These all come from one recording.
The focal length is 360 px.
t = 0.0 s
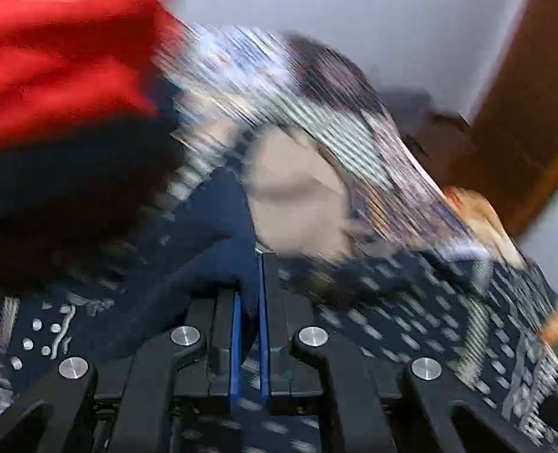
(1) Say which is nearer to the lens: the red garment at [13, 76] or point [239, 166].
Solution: red garment at [13, 76]
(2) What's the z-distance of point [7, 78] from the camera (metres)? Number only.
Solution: 0.134
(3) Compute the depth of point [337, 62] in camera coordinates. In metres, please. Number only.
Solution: 0.752
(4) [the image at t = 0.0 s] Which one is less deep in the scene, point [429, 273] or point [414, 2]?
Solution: point [429, 273]
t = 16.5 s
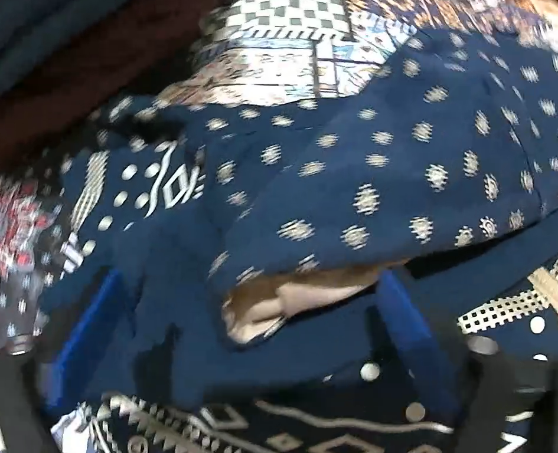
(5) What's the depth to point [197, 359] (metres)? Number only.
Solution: 0.161
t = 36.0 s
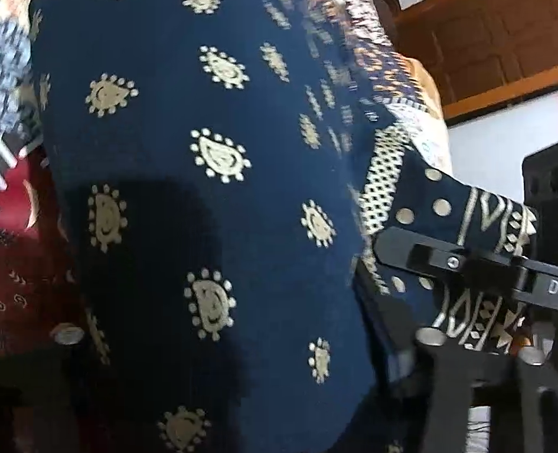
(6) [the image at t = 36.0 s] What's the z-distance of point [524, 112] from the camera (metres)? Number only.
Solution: 0.985
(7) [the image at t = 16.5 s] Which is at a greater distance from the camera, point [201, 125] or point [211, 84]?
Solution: point [211, 84]
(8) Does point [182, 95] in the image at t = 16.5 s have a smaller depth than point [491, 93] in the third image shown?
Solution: yes
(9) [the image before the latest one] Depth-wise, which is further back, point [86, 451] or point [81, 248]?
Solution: point [81, 248]
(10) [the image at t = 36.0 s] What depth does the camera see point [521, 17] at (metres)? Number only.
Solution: 1.348
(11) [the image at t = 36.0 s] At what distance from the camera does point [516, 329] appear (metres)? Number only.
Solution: 0.150
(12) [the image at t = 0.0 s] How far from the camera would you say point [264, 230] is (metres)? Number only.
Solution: 0.330
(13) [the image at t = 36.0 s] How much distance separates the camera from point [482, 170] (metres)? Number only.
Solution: 1.117
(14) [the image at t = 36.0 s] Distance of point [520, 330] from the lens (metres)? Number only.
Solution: 0.149
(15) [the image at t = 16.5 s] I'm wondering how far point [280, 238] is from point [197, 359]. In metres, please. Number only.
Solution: 0.073
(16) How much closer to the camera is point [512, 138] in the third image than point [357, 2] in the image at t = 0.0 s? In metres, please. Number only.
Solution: 0.354
